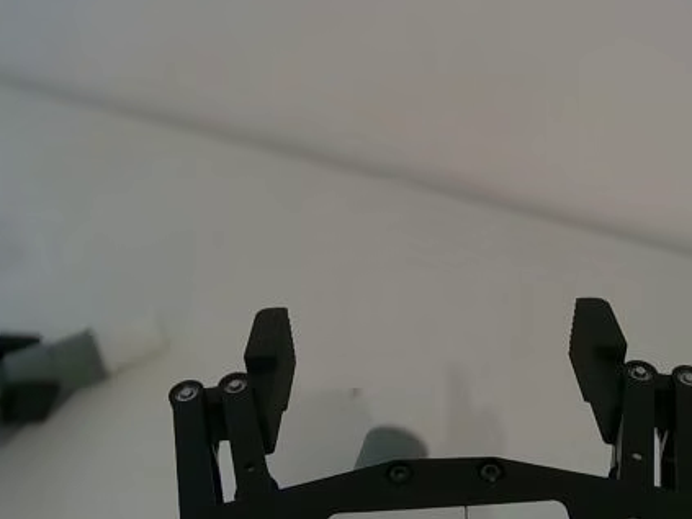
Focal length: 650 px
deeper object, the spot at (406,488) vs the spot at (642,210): the spot at (642,210)
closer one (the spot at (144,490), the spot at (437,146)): the spot at (144,490)
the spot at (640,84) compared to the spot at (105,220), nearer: the spot at (640,84)
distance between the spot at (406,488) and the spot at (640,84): 300 millimetres
